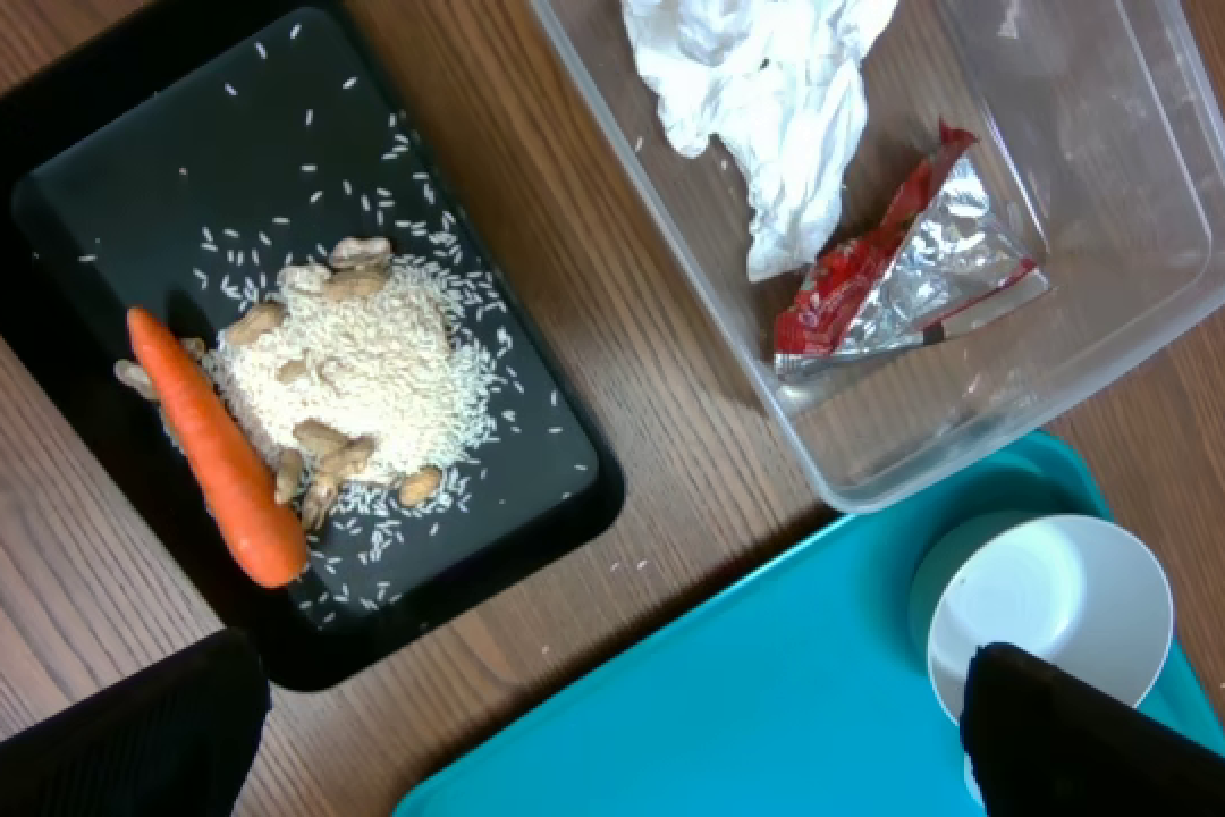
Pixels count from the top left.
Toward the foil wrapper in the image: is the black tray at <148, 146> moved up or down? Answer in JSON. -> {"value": "down"}
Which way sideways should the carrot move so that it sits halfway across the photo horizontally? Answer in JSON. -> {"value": "right"}
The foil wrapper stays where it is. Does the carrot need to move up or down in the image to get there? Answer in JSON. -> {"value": "up"}
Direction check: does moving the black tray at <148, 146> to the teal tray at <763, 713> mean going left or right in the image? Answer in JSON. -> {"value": "right"}
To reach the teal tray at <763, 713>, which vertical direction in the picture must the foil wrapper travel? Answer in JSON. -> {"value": "down"}
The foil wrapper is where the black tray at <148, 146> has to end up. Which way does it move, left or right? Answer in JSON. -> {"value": "right"}
